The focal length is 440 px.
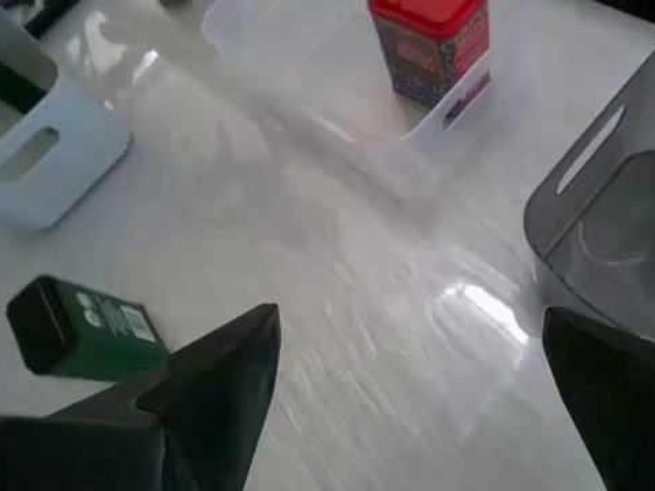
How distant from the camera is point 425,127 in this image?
0.235 metres

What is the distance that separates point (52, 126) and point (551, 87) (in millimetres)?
376

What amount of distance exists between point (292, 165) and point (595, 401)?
299 mm

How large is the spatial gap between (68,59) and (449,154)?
0.457 m

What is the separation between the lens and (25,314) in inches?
10.67

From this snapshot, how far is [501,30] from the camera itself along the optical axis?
12.97 inches

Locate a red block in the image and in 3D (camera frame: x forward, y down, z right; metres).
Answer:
(429, 49), at (0.259, -0.118, 0.061)

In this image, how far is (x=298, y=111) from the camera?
1.222 ft

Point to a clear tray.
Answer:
[326,82]

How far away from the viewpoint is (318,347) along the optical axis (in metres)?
0.290

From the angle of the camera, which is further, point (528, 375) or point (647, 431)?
point (528, 375)

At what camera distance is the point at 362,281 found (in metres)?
0.295

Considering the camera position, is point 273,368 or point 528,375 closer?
point 273,368

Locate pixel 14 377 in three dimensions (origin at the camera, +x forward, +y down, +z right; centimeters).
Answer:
(37.4, 10.5, -24.7)

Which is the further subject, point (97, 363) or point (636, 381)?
point (97, 363)

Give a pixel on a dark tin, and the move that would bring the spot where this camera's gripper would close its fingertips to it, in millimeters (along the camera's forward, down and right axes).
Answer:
(81,328), offset (156, 28, -160)

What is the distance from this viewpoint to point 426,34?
250 millimetres

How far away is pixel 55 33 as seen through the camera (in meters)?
0.555

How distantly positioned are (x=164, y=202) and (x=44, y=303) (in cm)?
14.0

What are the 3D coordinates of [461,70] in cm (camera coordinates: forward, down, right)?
(26.9, -11.0, 8.4)
